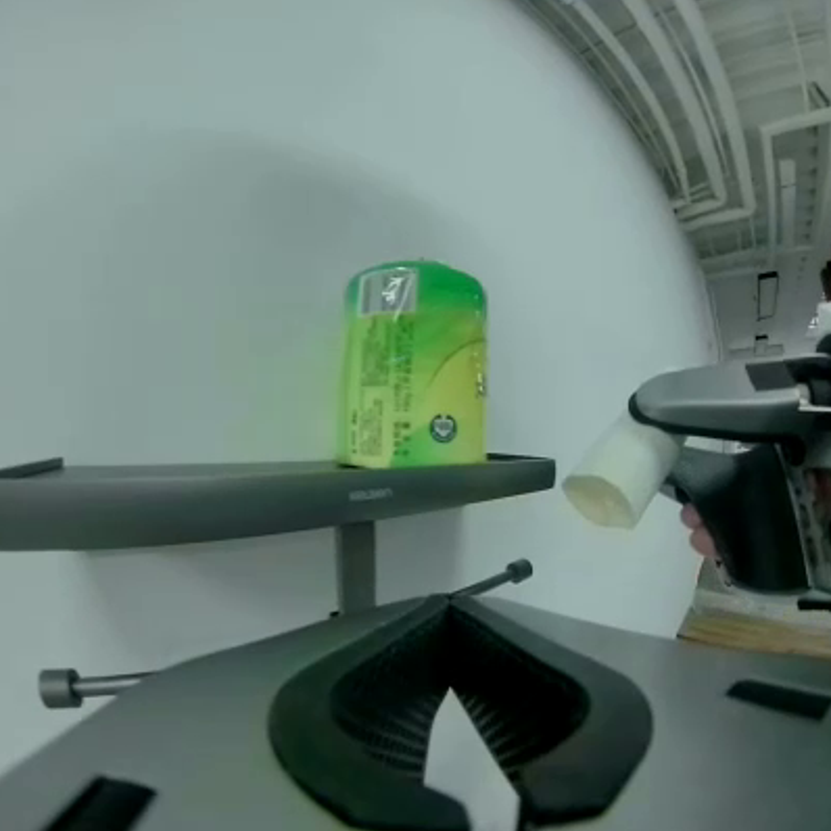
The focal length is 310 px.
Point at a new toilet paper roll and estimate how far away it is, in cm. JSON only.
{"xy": [414, 370], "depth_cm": 14.3}
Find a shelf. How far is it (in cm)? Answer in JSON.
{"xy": [197, 491], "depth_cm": 8.4}
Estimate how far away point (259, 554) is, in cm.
17.4
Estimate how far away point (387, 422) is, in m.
0.14
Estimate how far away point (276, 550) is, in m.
0.18
